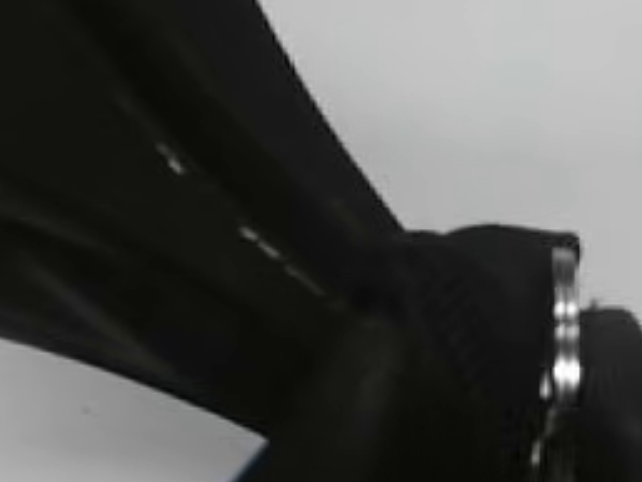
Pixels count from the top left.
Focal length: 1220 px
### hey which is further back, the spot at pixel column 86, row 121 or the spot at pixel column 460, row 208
the spot at pixel column 460, row 208

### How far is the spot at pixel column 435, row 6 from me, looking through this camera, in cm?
about 37.4 cm

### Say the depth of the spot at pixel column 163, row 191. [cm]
about 11.7 cm

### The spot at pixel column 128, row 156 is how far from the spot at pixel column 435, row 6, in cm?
about 27.1 cm

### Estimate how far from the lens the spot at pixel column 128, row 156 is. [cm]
about 11.6 cm

